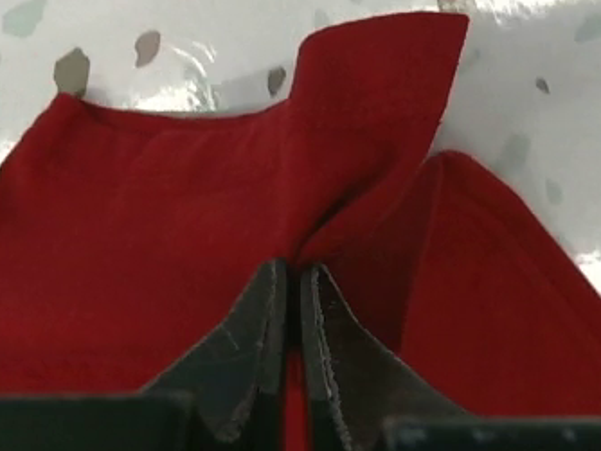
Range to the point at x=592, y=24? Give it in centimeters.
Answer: 21.9
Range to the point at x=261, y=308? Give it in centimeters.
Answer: 11.5
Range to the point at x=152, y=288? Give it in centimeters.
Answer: 24.2
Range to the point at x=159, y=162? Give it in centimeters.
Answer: 24.5
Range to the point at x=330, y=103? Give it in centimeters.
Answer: 18.1
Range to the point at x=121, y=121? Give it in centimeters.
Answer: 25.4
